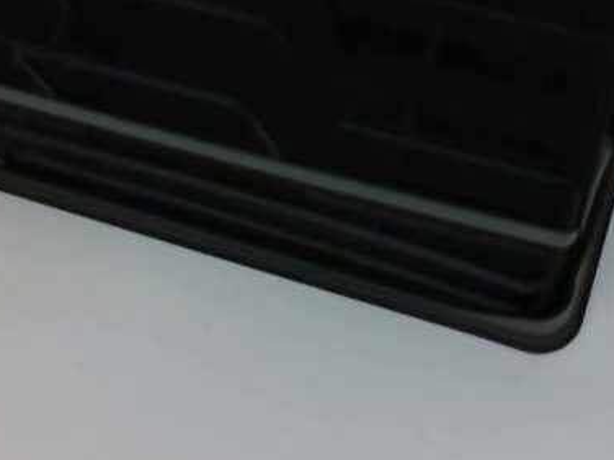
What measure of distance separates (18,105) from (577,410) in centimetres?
22.1

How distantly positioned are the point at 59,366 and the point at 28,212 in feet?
0.210

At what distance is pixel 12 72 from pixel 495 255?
0.705ft

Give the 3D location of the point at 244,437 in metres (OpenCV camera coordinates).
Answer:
(-0.023, 0.077, 0.370)

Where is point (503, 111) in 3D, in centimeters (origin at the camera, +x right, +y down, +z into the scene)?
(7.6, -4.6, 37.7)

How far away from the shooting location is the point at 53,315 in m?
0.394

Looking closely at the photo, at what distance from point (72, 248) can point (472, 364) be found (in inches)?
6.43

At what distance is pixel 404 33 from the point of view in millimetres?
390

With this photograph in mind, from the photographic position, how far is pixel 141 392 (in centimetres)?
38.1

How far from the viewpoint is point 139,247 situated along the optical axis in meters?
0.394

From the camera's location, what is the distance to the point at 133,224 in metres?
0.389

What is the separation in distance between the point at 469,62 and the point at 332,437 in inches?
5.98

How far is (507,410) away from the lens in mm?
356

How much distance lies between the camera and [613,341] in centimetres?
35.6

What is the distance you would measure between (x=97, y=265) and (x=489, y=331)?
0.155 m

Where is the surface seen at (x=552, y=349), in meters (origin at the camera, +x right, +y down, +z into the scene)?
(0.089, 0.043, 0.357)

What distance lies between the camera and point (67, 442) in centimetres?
38.1

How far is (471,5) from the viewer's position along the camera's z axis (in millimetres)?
386
